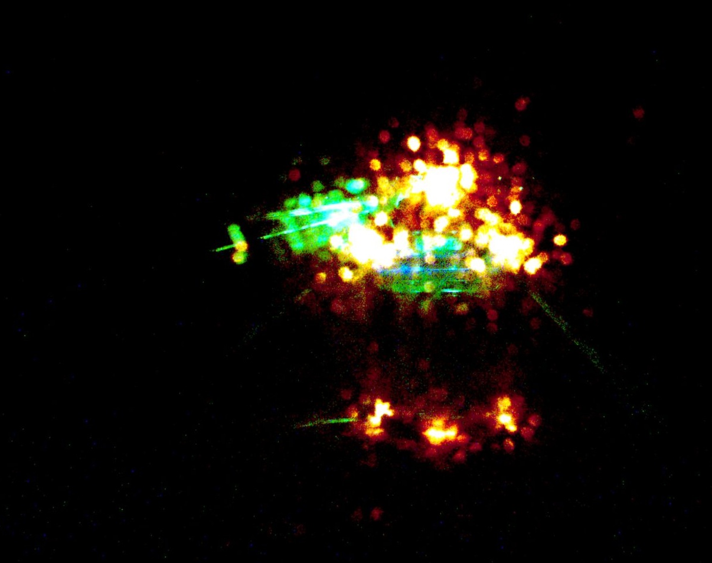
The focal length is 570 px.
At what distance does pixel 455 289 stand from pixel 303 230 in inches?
802

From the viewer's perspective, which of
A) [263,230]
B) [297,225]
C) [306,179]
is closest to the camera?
[263,230]

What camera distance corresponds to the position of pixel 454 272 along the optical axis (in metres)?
6.42

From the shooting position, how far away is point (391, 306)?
679cm

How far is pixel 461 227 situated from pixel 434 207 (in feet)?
1.28

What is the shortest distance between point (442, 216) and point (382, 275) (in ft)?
3.10

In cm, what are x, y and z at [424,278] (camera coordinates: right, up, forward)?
(76, 2, 648)

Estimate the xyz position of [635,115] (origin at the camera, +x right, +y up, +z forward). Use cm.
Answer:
(1240, 715, 2358)

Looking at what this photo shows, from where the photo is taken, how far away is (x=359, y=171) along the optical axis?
6439 mm

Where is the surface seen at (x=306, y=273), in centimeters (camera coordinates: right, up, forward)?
(-93, 15, 1103)

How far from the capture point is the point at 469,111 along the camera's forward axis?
6036mm

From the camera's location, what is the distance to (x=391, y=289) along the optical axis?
6.62 metres

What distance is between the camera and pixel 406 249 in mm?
6561

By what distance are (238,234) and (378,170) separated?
14194 millimetres

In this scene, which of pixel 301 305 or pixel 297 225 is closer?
pixel 301 305

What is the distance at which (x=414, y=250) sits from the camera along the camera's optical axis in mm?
6516

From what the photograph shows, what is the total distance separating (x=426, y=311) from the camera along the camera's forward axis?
6.51m

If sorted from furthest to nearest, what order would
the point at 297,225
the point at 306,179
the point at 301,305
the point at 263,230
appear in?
the point at 306,179
the point at 297,225
the point at 263,230
the point at 301,305

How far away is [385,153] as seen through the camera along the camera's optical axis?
6417mm

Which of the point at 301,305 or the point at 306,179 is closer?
the point at 301,305

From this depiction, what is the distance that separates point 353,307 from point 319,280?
2.37 m

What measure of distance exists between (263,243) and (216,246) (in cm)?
445
